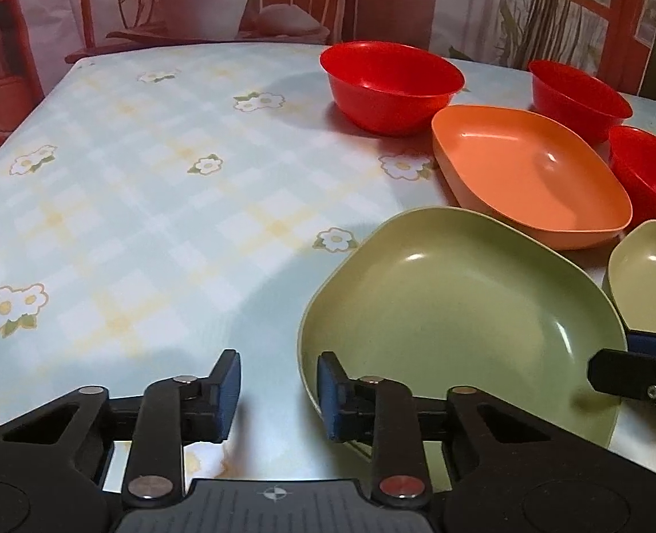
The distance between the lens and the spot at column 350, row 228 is 24.3cm.
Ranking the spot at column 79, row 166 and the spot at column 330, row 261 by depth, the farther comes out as the spot at column 79, row 166.
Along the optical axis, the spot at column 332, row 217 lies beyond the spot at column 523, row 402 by 7.9cm.
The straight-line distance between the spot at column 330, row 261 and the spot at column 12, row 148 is 29.9cm.
